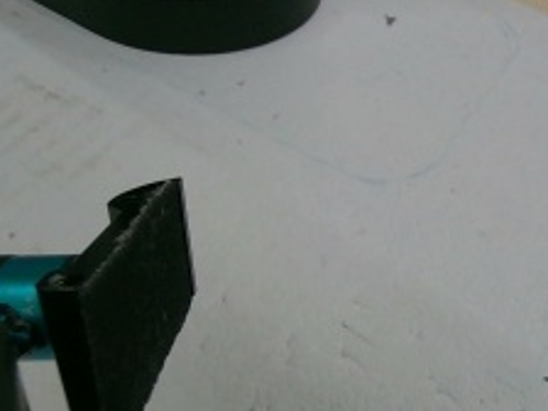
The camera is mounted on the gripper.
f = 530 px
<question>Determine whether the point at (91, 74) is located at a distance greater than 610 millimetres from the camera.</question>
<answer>No.</answer>
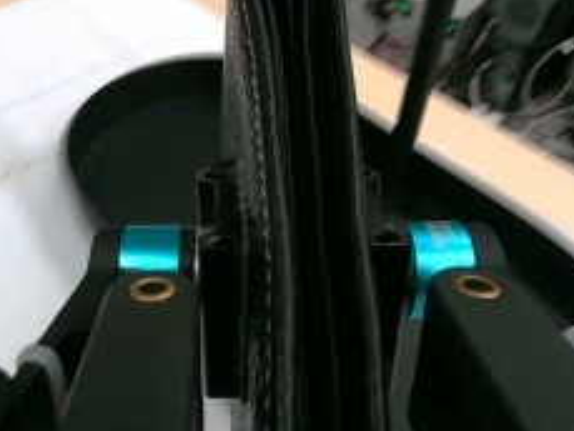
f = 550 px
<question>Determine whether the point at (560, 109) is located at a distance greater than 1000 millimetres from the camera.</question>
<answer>Yes.</answer>
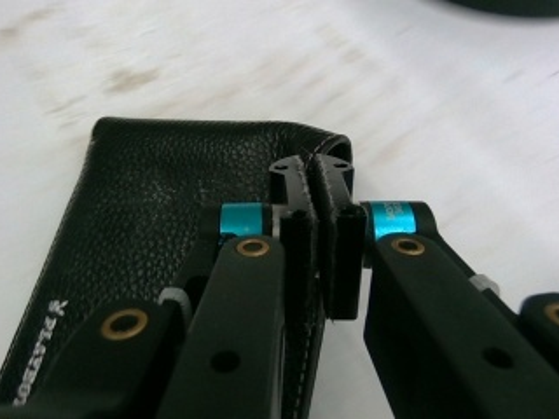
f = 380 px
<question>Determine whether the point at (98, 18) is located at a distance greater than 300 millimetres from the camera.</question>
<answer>No.</answer>
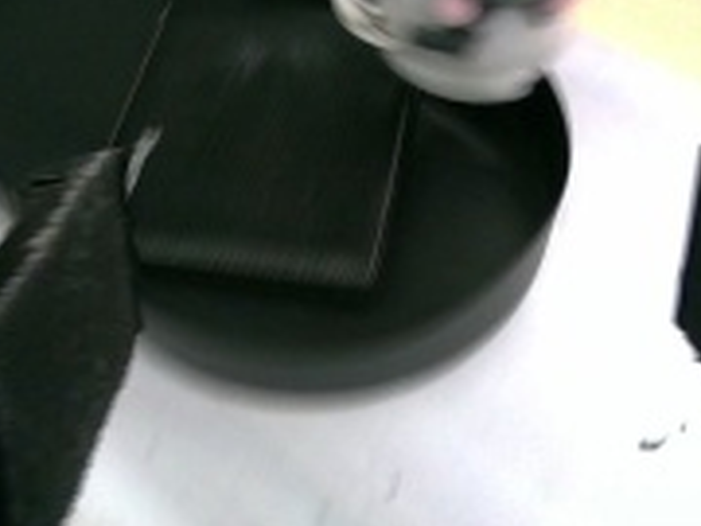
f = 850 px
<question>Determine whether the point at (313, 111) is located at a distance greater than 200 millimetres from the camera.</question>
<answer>Yes.</answer>
